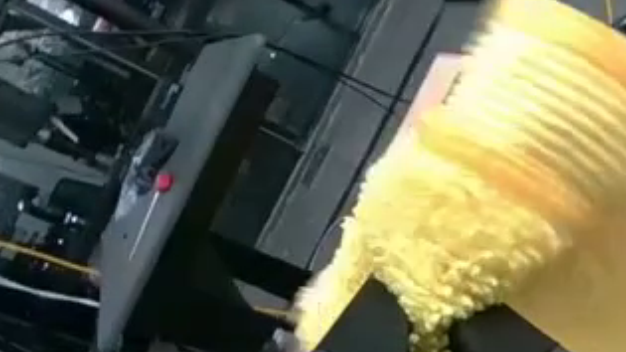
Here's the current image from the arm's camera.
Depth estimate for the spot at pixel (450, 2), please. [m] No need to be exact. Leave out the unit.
2.91

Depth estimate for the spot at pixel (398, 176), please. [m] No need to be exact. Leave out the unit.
0.09

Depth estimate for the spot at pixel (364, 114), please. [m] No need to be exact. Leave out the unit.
3.06

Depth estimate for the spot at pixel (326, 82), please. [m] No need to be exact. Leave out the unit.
3.52

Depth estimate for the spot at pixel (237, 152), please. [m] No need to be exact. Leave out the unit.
0.84

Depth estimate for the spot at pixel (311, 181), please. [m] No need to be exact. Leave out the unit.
3.23

